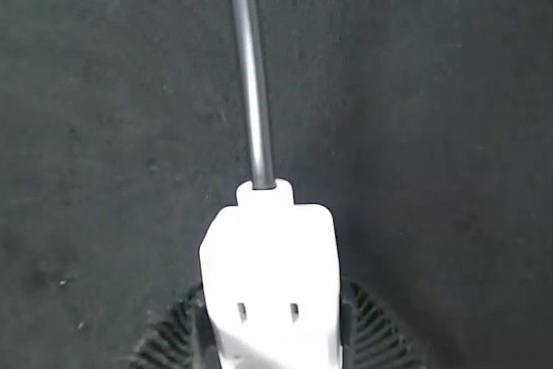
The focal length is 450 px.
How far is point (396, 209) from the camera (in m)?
0.136
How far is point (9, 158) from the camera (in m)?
0.127
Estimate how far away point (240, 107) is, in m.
0.129
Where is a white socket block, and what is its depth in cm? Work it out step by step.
Location: (269, 256)
Endpoints: (205, 292), (339, 289)
Apparent size = √((339 − 205)² + (292 − 289)²) = 134 px
True size ≈ 3.1 cm
Distance from the camera = focal length × true size / apparent size = 450 × 3.1 / 134 = 10.4 cm
